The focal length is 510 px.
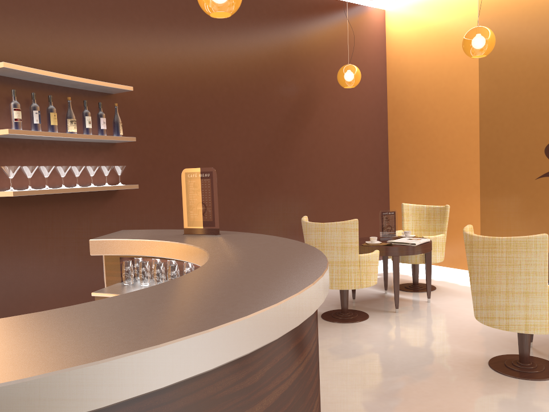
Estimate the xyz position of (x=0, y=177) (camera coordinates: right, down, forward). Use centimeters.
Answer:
(-197, -20, 362)

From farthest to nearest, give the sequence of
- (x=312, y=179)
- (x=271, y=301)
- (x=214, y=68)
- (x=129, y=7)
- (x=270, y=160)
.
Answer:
(x=312, y=179) > (x=270, y=160) > (x=214, y=68) > (x=129, y=7) > (x=271, y=301)

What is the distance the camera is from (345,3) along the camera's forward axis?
7019 mm

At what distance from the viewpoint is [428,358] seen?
388 centimetres

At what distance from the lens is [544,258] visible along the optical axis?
3.21 metres

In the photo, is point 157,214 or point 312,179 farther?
point 312,179

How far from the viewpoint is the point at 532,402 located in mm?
3110

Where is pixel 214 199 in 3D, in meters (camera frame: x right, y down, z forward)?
(-0.37, -0.04, 3.09)

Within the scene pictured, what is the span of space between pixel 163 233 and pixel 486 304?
2248 millimetres

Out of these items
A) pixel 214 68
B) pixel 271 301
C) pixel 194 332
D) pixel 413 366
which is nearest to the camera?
pixel 194 332

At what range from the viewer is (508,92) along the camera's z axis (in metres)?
6.00

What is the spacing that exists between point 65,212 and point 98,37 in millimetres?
1583

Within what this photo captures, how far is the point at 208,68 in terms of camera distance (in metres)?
5.58

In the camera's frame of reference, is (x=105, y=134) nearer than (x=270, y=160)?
Yes

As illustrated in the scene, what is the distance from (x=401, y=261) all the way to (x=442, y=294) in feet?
1.93

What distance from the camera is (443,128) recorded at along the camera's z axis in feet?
22.3

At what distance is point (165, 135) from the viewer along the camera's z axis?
5.13 meters

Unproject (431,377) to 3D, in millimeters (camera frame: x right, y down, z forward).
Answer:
(1097, 1197, 3527)

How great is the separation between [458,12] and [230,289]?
6.12 meters

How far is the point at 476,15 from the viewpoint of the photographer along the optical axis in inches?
247

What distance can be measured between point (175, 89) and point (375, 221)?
145 inches

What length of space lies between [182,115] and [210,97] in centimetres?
47

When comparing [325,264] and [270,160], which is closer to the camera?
[325,264]
